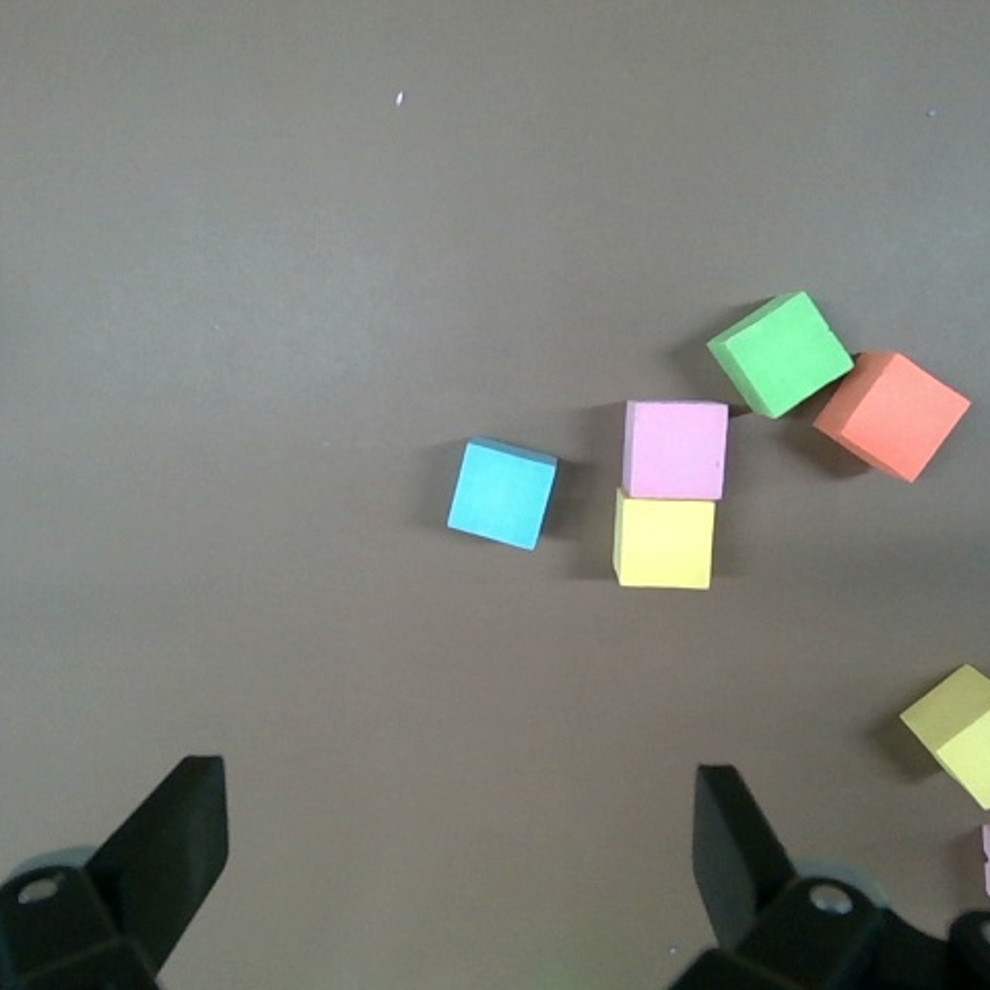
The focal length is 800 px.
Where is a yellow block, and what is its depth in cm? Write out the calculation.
Pixel: (663, 537)
Endpoints: (616, 537), (711, 544)
Apparent span = √((711 - 616)² + (544 - 537)²) = 95 px
True span ≈ 6.3 cm
Depth = focal length × true span / apparent span = 800 × 6.3 / 95 = 53.1 cm
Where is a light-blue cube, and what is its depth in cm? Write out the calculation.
Pixel: (502, 489)
Endpoints: (490, 540), (514, 446)
Apparent span = √((514 - 490)² + (540 - 446)²) = 97 px
True span ≈ 6.5 cm
Depth = focal length × true span / apparent span = 800 × 6.5 / 97 = 53.6 cm
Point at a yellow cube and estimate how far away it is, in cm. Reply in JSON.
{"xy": [966, 720], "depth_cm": 55.0}
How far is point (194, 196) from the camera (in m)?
0.57
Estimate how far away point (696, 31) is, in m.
0.53
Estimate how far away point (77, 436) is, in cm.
60.0
